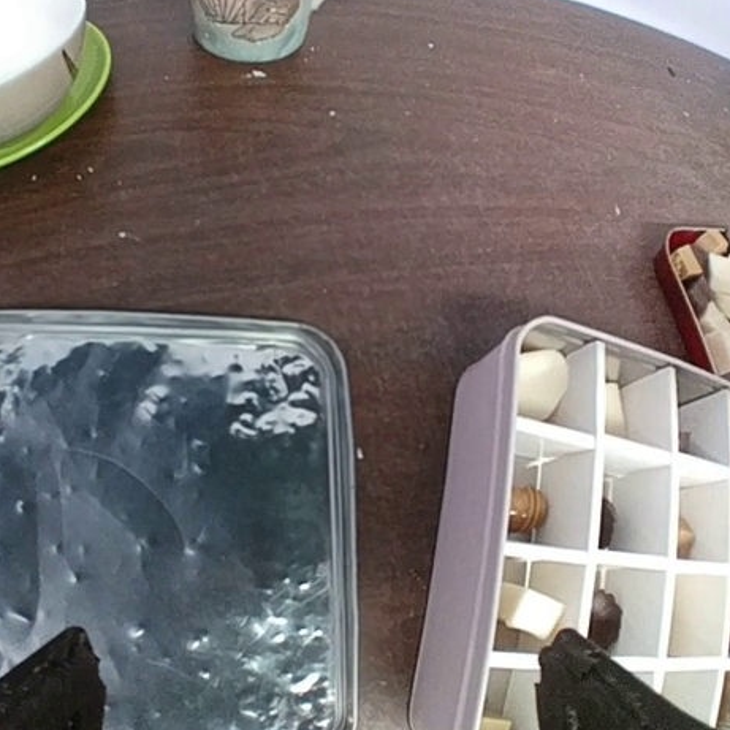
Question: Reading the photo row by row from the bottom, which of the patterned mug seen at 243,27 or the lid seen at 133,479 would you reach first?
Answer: the lid

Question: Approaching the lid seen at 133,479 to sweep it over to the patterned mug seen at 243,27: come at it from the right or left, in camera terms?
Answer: left

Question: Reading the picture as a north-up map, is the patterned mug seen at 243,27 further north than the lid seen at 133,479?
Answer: yes

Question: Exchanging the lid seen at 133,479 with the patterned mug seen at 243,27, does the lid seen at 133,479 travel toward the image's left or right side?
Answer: right

